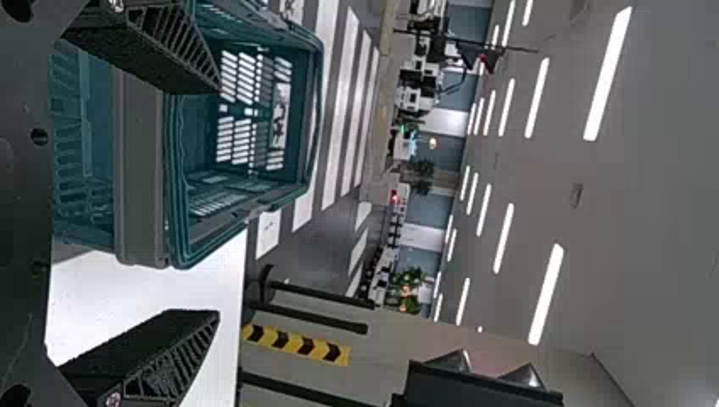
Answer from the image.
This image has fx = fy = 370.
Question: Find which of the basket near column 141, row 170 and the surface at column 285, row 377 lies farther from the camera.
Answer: The surface at column 285, row 377

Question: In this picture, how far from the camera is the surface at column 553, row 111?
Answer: Roughly 17 feet

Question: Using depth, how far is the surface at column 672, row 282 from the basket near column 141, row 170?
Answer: Roughly 10 feet

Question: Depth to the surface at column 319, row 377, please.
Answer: Roughly 9 feet

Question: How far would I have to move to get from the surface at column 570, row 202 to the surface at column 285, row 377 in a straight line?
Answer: Roughly 11 feet

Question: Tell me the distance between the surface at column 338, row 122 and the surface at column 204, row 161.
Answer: Roughly 13 feet

